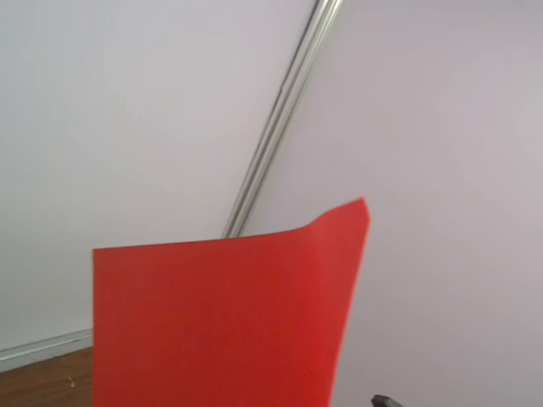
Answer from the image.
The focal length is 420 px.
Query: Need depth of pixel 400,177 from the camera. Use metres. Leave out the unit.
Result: 0.706
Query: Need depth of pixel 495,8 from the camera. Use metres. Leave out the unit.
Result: 0.628
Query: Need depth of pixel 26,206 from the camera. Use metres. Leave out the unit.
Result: 0.575
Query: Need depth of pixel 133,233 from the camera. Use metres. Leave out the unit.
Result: 0.726
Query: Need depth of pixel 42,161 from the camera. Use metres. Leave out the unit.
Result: 0.562
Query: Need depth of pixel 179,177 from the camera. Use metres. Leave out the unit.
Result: 0.742
